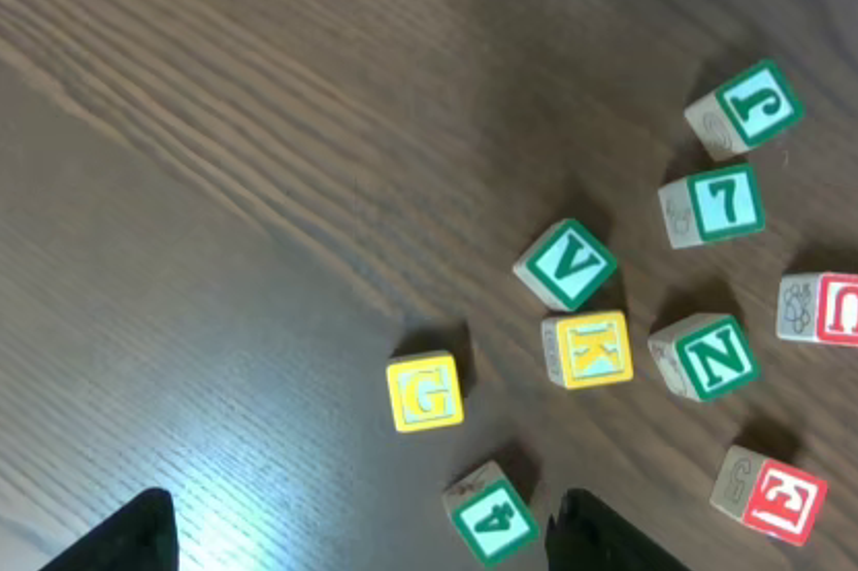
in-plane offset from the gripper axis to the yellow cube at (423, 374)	Right by 3.0 centimeters, then down by 8.9 centimeters.
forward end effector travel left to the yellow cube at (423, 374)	17.7 centimeters.
